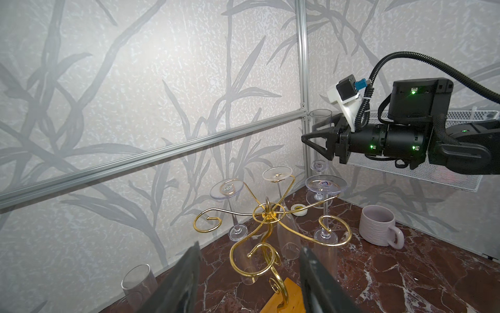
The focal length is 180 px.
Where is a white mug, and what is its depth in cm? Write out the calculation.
Position in the image: (379, 230)
Opposite edges: (379, 245), (386, 208)
Size in pixels = √((386 - 379)² + (245 - 208)²) = 38 px
Physical size ≈ 11.8 cm
Depth = focal length × physical size / size in pixels = 180 × 11.8 / 38 = 55.9 cm
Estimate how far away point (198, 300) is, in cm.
51.5
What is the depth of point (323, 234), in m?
0.35
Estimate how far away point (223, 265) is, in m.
0.61
